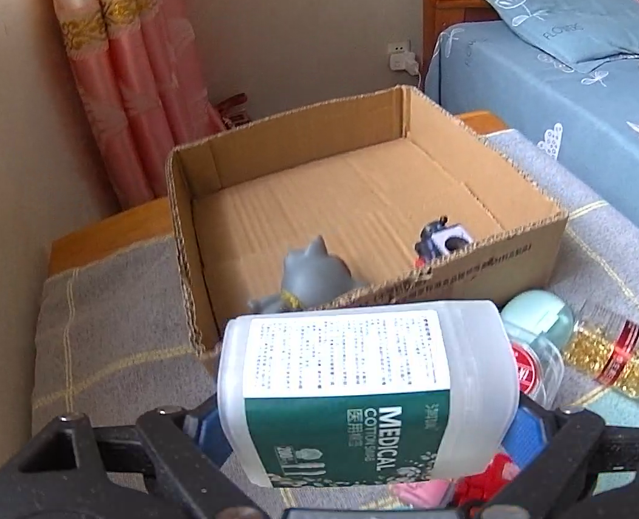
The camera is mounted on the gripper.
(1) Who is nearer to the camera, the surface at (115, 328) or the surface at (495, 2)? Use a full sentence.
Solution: Measured from the camera, the closer of the surface at (115, 328) and the surface at (495, 2) is the surface at (115, 328).
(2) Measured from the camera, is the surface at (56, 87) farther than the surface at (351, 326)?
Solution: yes
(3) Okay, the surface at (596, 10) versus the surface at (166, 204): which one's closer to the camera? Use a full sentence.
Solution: Looking at the surface at (596, 10) and the surface at (166, 204), what sits nearer the lens is the surface at (166, 204).
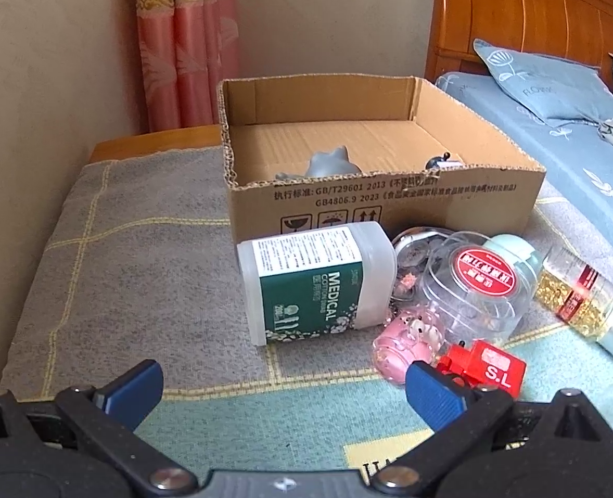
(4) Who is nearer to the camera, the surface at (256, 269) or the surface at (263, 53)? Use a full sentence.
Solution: Measured from the camera, the closer of the surface at (256, 269) and the surface at (263, 53) is the surface at (256, 269).
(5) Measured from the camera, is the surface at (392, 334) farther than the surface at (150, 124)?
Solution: no
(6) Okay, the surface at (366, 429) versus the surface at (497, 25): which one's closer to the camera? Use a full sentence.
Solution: Looking at the surface at (366, 429) and the surface at (497, 25), what sits nearer the lens is the surface at (366, 429).
